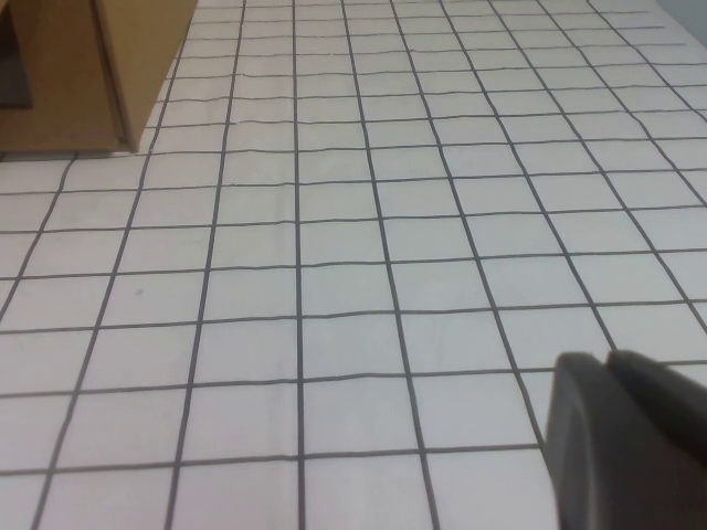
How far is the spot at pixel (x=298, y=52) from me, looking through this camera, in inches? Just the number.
22.3

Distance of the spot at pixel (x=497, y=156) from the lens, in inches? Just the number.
17.2

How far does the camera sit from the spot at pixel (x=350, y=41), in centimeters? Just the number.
58.6

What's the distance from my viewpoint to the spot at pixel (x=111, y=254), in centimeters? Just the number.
36.1

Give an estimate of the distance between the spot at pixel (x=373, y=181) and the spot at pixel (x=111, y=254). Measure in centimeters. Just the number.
16.1

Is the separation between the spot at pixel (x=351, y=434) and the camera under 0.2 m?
no

